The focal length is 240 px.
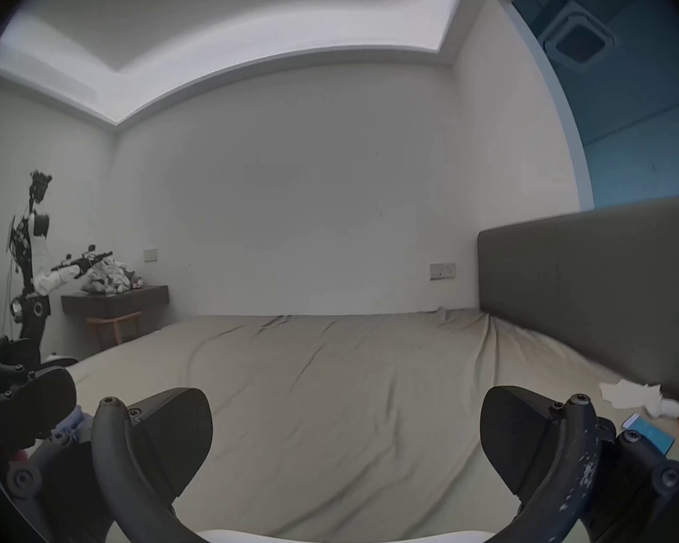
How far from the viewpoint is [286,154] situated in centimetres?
144.1

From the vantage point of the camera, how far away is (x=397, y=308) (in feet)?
4.77

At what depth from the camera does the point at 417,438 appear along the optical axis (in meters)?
0.39

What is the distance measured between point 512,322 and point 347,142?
1436 millimetres

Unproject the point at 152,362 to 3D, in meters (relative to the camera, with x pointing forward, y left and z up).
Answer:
(0.738, 0.768, -0.368)

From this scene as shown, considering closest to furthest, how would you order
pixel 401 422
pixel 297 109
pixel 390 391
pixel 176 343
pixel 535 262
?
1. pixel 401 422
2. pixel 390 391
3. pixel 535 262
4. pixel 176 343
5. pixel 297 109

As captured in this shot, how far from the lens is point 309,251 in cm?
147.0

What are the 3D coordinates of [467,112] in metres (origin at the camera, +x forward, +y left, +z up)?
(1.270, -0.879, 1.114)

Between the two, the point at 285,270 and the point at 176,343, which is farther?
the point at 285,270

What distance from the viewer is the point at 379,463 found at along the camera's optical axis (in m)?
0.34

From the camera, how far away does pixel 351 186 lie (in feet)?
4.68

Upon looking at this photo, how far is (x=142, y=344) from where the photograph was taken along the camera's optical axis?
928mm

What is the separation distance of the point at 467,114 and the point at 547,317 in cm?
140.4

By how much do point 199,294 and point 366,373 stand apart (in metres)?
1.39

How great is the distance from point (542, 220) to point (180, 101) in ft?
8.84

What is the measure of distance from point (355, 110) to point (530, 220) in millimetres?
1272

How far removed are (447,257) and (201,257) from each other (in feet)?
5.47

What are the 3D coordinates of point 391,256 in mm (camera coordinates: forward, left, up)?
(1437, -317, 90)

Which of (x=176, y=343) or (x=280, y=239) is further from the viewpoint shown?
(x=280, y=239)

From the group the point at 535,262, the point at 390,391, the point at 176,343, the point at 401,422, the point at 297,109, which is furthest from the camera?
the point at 297,109

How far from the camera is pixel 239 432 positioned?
432mm

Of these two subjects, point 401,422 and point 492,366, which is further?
point 492,366

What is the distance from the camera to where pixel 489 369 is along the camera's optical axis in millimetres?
608
